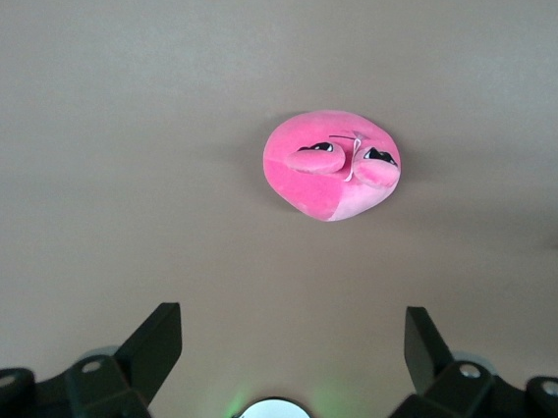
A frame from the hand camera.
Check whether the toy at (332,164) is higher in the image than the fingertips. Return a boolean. True
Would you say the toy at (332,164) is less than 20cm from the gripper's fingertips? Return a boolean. False
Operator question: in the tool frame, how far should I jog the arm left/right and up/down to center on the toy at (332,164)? Right by 2.6cm, up by 6.5cm
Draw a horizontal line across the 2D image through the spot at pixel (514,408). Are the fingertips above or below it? Above
